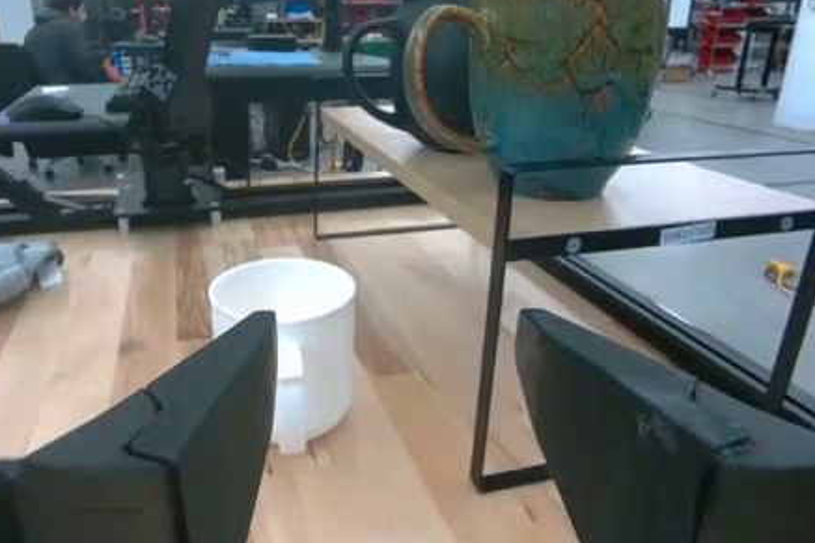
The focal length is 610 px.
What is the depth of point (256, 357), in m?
0.088
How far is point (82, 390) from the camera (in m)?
0.418
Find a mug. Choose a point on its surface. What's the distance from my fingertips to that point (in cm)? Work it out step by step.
Where the fingertips would meet: pixel (398, 329), depth: about 10.9 cm
Mug: pixel (567, 30), depth: about 28.8 cm
Ahead = object depth - fingertip depth = 28.8 - 10.9 = 17.9 cm
Right of the fingertips: about 9.9 cm
Down from the fingertips: about -11.2 cm
Straight-line distance = sqrt(ahead^2 + right^2 + down^2) = sqrt(17.9^2 + 9.9^2 + (-11.2)^2) = 23.3 cm
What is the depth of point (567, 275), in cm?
58.0
